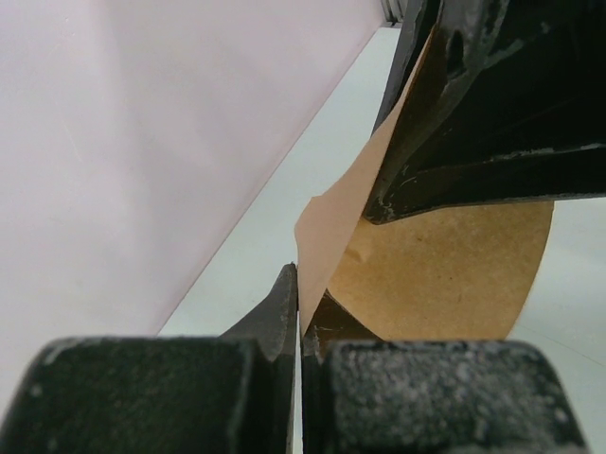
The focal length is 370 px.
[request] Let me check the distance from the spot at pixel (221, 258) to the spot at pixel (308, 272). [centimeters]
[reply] That's roughly 57.3 cm.
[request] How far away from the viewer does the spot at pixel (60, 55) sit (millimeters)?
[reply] Roughly 417 mm from the viewpoint.
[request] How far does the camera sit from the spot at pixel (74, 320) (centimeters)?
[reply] The depth is 54.4 cm.
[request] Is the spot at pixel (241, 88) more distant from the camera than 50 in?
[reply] nope
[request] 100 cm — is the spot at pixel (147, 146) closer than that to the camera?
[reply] yep
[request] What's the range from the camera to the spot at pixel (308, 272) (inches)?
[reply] That's 4.8 in.
